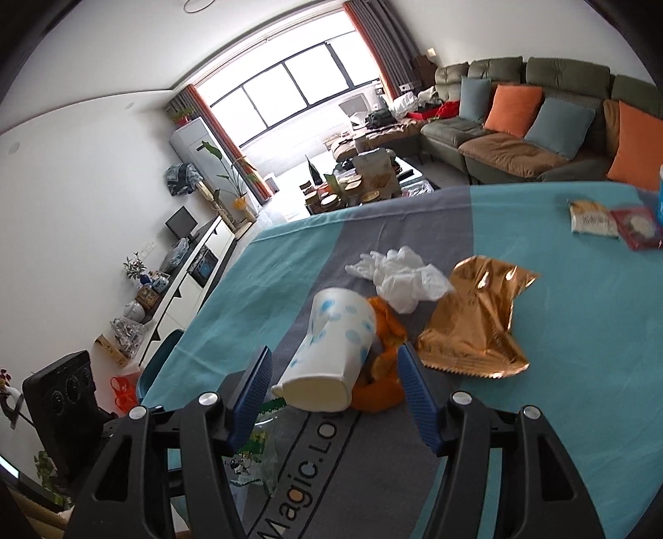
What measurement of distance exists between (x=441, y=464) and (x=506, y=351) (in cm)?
7.4

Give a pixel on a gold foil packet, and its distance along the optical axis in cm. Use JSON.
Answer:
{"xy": [477, 324], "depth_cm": 14.3}

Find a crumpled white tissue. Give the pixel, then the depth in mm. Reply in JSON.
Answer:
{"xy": [402, 278], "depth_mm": 170}

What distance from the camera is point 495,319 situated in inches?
5.16

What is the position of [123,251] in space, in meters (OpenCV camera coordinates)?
(-1.813, -0.312, 1.616)

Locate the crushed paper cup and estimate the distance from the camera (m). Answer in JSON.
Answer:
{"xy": [332, 353], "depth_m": 0.132}

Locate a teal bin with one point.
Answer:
(160, 365)

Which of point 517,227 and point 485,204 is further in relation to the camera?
point 485,204

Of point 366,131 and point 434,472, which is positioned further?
point 366,131

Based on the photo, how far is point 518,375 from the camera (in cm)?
12.0

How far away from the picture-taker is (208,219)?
287.5 centimetres

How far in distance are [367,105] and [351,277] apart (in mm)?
3633

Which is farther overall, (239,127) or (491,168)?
(239,127)

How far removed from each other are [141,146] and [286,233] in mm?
3117

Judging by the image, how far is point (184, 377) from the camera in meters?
0.261

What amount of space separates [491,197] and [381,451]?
27.0 cm

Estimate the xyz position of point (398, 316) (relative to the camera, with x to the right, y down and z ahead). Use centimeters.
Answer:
(4.9, 2.2, 19.2)

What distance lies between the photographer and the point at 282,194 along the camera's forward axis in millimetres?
3425

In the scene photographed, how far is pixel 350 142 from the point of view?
2158 millimetres

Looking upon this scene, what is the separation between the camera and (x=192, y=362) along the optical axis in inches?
10.81

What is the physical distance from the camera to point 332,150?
94.22 inches
